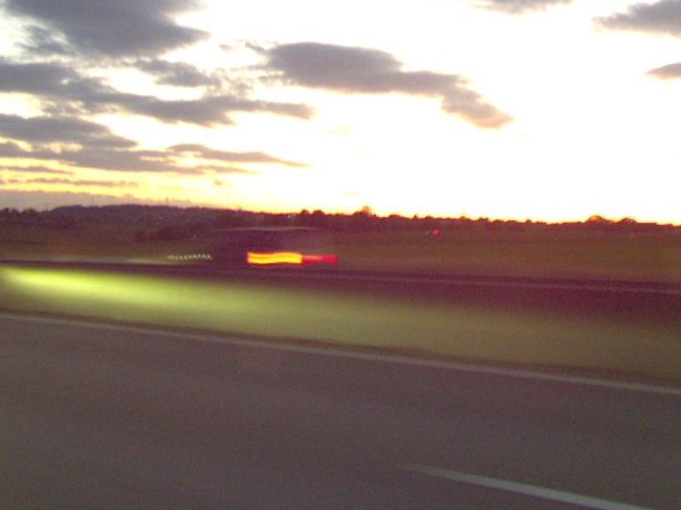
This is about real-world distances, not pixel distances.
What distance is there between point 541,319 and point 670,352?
4.66ft

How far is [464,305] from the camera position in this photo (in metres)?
10.7

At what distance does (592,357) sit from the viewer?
9539 mm

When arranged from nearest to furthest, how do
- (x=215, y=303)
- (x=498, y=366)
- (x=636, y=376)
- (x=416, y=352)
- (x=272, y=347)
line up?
(x=636, y=376)
(x=498, y=366)
(x=416, y=352)
(x=272, y=347)
(x=215, y=303)

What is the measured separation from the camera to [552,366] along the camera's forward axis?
979 cm

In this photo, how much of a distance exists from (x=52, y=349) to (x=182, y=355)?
1.81 m

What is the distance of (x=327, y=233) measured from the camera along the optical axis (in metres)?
30.1

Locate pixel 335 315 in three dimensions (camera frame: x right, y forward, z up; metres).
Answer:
(-0.07, 11.97, -0.72)

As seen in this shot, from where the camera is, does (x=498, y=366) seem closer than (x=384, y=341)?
Yes

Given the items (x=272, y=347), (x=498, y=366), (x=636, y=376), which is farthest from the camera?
(x=272, y=347)

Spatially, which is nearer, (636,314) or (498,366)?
(636,314)

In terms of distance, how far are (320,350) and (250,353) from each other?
2.84 feet

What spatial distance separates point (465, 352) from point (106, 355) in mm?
4111

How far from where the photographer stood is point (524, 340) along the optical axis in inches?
400

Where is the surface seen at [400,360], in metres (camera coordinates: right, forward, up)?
(0.65, 10.44, -1.11)

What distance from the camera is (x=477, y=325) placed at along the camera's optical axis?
10556mm

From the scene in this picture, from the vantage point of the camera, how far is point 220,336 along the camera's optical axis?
13.0 m

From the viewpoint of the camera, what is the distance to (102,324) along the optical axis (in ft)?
48.5

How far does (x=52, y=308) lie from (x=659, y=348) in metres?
10.3

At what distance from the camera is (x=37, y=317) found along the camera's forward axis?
633 inches

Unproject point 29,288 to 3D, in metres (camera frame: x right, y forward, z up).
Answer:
(-5.38, 16.65, -0.55)

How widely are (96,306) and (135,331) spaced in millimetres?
1838

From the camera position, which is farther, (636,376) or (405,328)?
(405,328)
